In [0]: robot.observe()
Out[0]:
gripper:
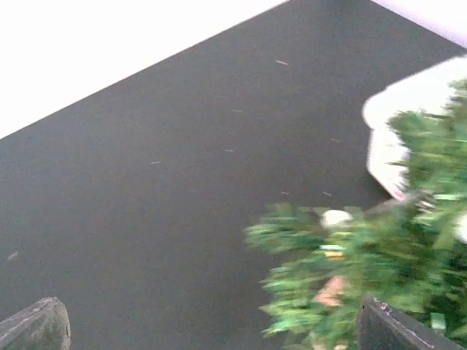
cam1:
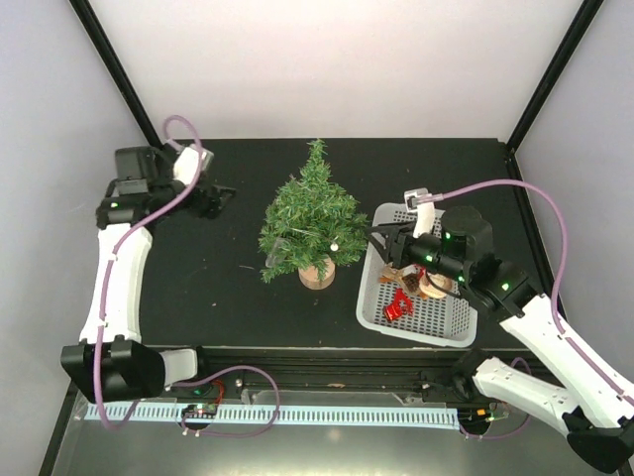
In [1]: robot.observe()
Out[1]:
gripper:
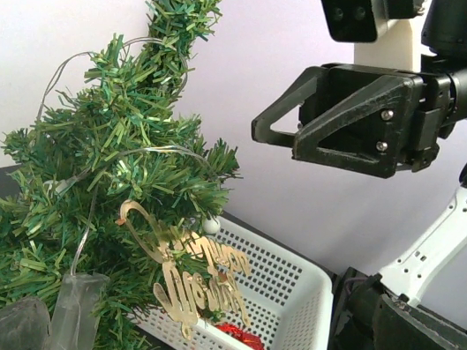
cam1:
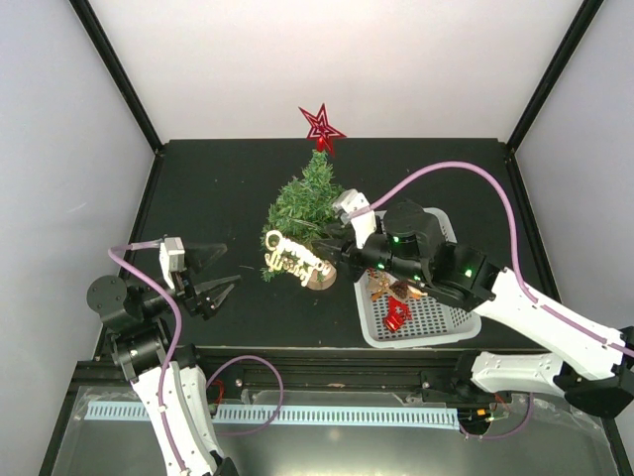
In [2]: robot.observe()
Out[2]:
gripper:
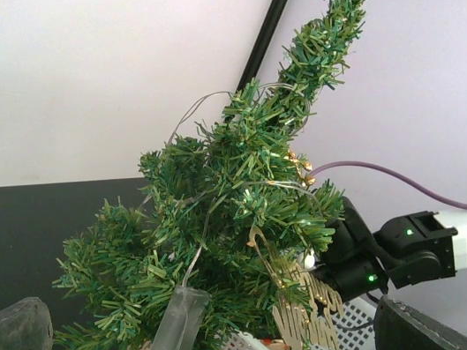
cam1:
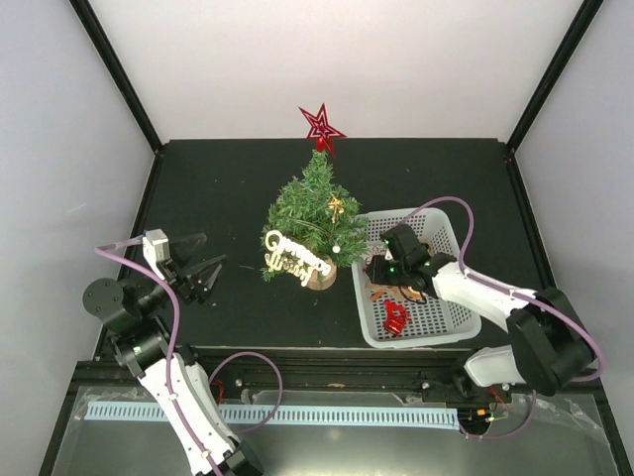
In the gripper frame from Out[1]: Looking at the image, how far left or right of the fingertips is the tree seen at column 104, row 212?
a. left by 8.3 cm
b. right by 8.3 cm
a
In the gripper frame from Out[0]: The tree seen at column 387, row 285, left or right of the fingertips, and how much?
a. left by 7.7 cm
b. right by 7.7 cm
b
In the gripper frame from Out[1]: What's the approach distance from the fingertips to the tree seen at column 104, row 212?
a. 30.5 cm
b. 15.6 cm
b
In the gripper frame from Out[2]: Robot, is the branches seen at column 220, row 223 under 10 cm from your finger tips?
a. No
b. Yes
a
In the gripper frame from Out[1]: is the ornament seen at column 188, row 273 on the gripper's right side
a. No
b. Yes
a
